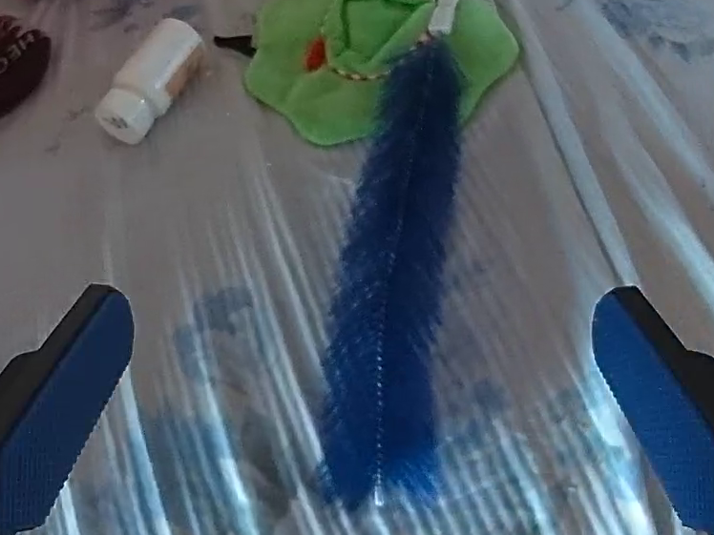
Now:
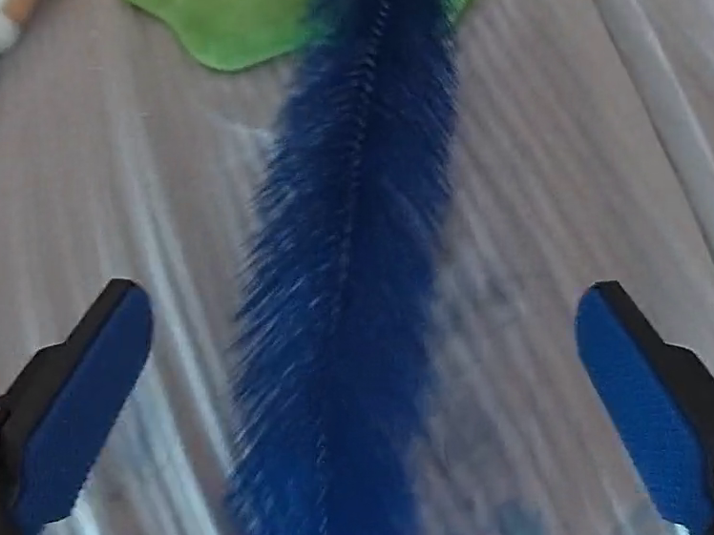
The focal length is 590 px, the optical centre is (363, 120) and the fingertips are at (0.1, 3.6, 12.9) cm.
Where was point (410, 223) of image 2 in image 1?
[433, 231]
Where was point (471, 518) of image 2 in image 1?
[461, 392]
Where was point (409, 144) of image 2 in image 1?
[433, 187]
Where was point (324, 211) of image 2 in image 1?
[385, 220]
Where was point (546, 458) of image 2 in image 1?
[504, 358]
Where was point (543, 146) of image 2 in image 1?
[508, 194]
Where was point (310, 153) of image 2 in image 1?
[376, 191]
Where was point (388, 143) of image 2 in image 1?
[422, 186]
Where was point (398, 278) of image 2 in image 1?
[424, 261]
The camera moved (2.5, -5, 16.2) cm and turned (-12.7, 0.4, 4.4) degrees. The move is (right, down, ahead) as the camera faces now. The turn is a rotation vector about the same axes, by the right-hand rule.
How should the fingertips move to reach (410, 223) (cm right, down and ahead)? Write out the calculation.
Same point in image 1: (433, 231)
Lens distortion: small
Without the rotation = (433, 231) rotated by (12.7, -0.4, -4.4) degrees = (431, 94)
Parallax in y = 94 − 223 = -129 px
Pixels from centre = 94 − 120 = -26 px
Depth = (focal length × move down − pixels from centre × move ahead) / parallax = (590 × (-5) − (-26) × 16.2) / (-129) = (-2950 − (-421.2)) / (-129) = -2528.8 / (-129) = 19.6 cm
Right of the camera = (x − centre x) × depth / focal length = (410 − 363) × 19.6 / 590 = 1.6 cm
Down from the camera = (y − centre y) × depth / focal length = (223 − 120) × 19.6 / 590 = 3.4 cm
Offset = (right, down, depth) − fingertips = (1.6, 3.4, 19.6) − (0.1, 3.6, 12.9) = (1.5, -0.2, 6.7) cm
Is that point where the fingertips would close? no
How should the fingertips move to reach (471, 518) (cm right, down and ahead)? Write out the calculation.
Same point in image 1: (461, 392)
Lens distortion: too large to triangulate
Depth ≈ 15.1 cm
Right of the camera ≈ 3.4 cm
Down from the camera ≈ 12.4 cm
Offset = (right, down, depth) − fingertips = (3.4, 12.4, 15.1) − (0.1, 3.6, 12.9) = (3.3, 8.8, 2.2) cm
Is that point where the fingertips would close? no
